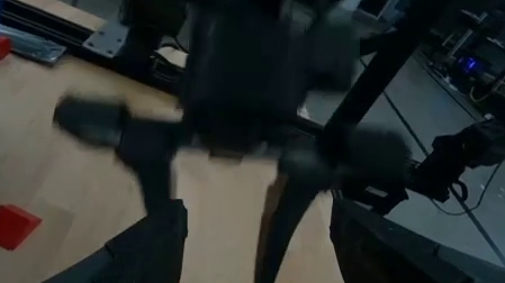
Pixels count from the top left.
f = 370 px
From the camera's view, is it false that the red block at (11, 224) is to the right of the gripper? yes
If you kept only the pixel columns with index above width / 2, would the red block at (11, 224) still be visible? no
